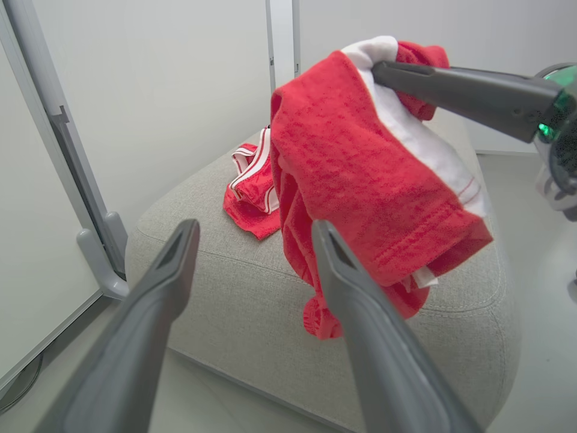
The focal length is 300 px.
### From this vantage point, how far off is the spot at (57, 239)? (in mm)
572

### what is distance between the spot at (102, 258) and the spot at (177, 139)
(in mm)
405

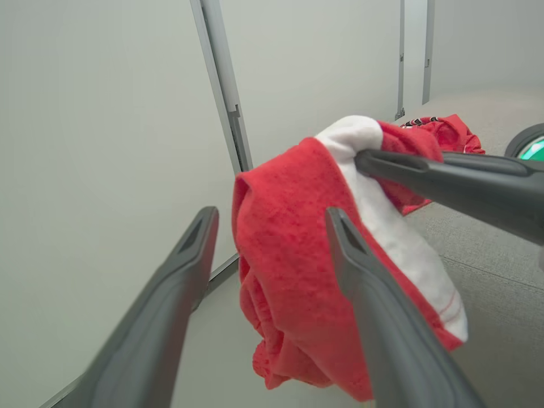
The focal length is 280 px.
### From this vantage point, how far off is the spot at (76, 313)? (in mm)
575

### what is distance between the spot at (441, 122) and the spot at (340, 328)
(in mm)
430

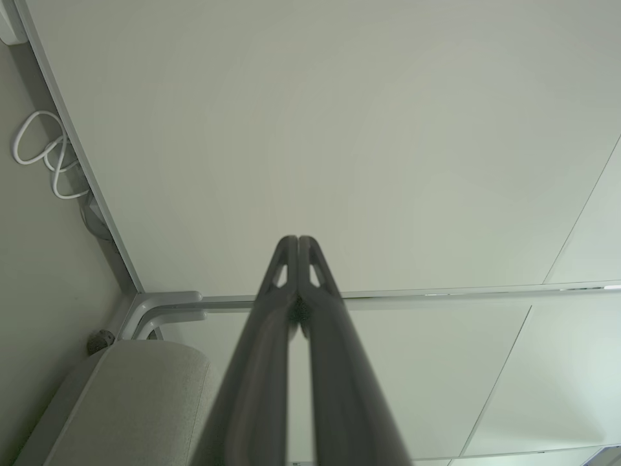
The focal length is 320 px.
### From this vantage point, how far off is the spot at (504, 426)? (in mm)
1381

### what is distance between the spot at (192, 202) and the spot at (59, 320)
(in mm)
386

